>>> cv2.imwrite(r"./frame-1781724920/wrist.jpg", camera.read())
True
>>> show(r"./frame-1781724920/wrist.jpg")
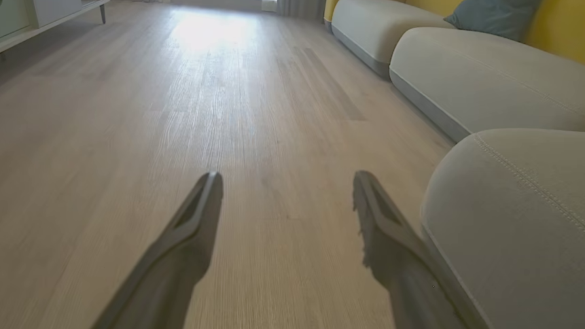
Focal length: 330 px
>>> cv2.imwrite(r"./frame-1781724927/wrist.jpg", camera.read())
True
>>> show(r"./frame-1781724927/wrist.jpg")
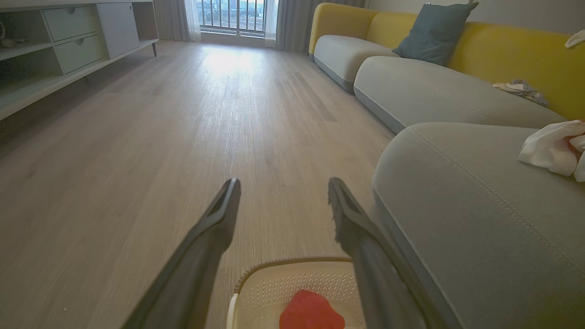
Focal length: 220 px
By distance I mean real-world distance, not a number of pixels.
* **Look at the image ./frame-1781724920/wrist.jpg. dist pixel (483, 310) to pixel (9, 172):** 44.8 inches
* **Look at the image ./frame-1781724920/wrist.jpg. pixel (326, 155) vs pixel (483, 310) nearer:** pixel (483, 310)
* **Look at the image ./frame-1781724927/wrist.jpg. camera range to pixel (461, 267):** 16.3 inches
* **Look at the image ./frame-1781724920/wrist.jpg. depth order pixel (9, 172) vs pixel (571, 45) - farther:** pixel (571, 45)
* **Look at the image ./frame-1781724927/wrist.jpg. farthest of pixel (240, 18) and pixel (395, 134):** pixel (240, 18)
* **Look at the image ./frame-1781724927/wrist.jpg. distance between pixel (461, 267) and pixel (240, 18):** 147.1 inches
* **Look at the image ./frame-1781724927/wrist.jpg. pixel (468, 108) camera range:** 33.8 inches
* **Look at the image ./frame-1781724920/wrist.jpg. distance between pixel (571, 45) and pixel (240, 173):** 58.0 inches
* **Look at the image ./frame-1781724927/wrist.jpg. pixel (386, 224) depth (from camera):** 27.1 inches
